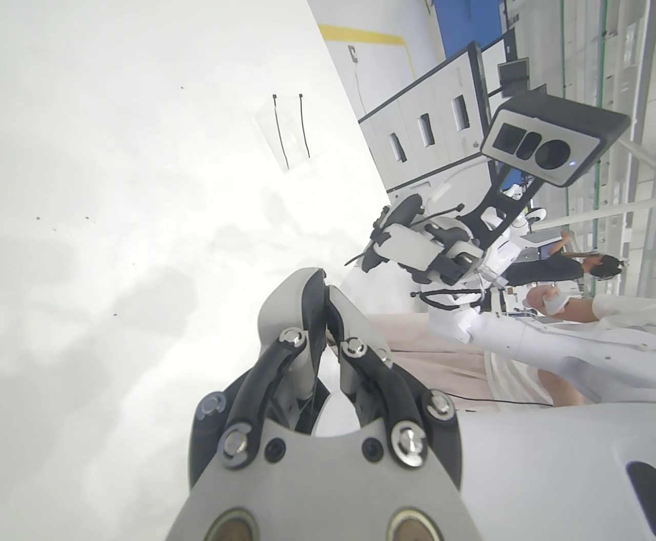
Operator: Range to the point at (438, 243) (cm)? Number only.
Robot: 15.4
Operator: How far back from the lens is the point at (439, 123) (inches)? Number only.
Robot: 36.6
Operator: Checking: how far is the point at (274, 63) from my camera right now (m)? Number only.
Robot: 0.396
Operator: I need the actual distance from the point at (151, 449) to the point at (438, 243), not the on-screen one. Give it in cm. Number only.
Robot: 31.2
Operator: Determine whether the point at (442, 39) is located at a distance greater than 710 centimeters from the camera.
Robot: no
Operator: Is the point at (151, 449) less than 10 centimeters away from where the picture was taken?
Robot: no
